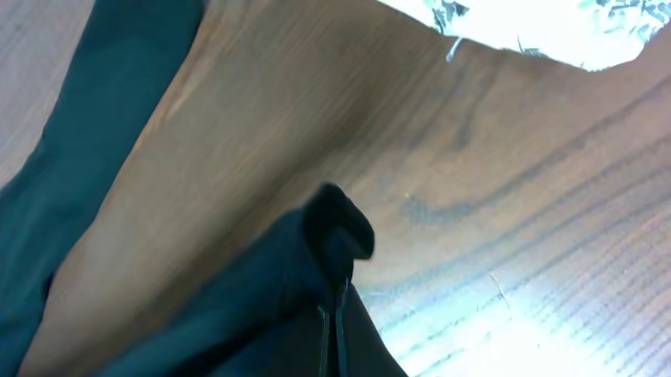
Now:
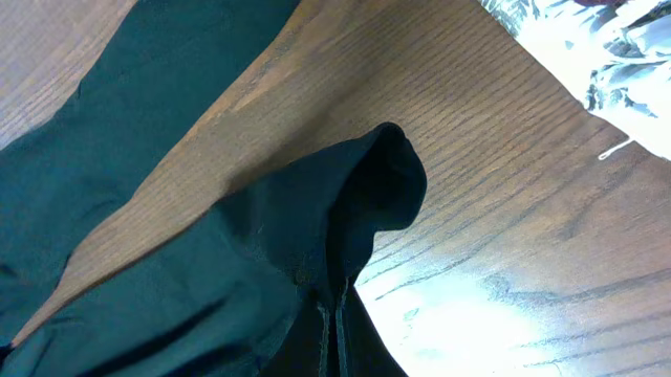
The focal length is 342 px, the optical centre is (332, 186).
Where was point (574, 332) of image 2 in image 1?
[495, 236]
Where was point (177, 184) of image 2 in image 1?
[130, 194]
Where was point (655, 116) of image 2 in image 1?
[472, 11]
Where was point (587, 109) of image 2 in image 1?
[441, 32]
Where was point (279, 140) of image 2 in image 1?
[205, 132]
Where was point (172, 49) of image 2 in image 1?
[112, 81]
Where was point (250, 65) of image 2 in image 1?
[173, 77]
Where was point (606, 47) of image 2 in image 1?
out of view
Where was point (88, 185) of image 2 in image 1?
[57, 215]
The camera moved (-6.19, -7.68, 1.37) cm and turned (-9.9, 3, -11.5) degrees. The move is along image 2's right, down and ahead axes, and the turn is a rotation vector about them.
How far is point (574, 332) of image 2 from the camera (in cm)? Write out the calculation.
In image 1: (495, 236)
Lens distortion: small
Without the rotation = (495, 236) rotated by (9.9, -3, 11.5) degrees = (464, 205)
Disparity in y = 205 - 332 = -127 px
Pixels from centre = 205 - 186 = 19 px
Depth = (focal length * move down - pixels from centre * move ahead) / disparity = (342 * (-7.68) - 19 * 1.37) / (-127) = (-2626.56 - 26.03) / (-127) = -2652.59 / (-127) = 20.9 cm
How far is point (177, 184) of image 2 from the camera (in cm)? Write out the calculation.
In image 1: (130, 194)
Lens distortion: small
Without the rotation = (130, 194) rotated by (9.9, -3, 11.5) degrees = (109, 89)
Disparity in y = 89 - 184 = -95 px
Pixels from centre = 89 - 186 = -97 px
Depth = (focal length * move down - pixels from centre * move ahead) / disparity = (342 * (-7.68) - (-97) * 1.37) / (-95) = (-2626.56 - (-132.89)) / (-95) = -2493.67 / (-95) = 26.2 cm
